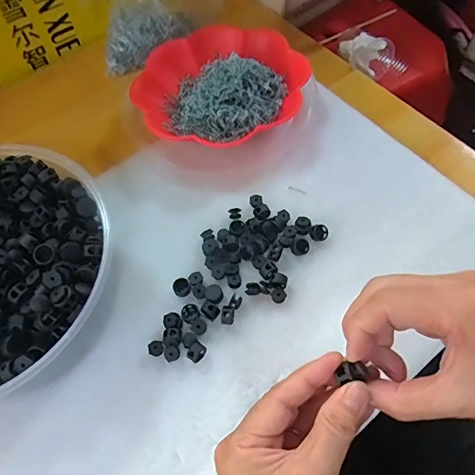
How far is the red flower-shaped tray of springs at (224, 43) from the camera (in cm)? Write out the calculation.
Edge pixels: (130, 86), (305, 85)
Actual size: about 22.0 cm
Apparent size = sqrt((305 - 130)^2 + (86 - 85)^2) = 175 px
Focal length: about 430 px
Depth = focal length * actual size / apparent size = 430 * 22.0 / 175 = 54.1 cm
